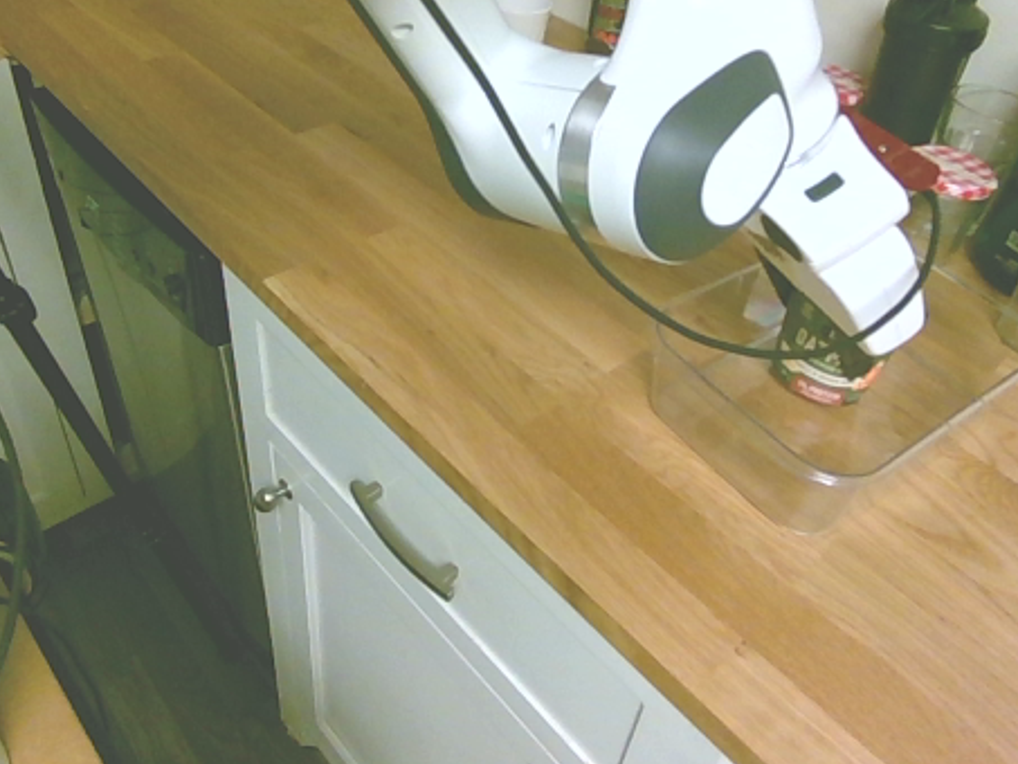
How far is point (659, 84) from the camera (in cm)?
39.4
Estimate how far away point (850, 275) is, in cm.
47.2
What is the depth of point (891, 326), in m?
0.491
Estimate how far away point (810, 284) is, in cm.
54.1
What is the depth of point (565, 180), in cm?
42.0
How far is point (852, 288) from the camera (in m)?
0.472
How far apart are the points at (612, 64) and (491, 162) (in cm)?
8.3
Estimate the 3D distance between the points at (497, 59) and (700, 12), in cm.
11.0
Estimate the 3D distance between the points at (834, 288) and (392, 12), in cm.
27.2
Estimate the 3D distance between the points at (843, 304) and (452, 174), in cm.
22.5
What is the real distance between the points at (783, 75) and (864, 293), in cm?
13.6
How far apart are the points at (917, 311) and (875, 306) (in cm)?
3.1
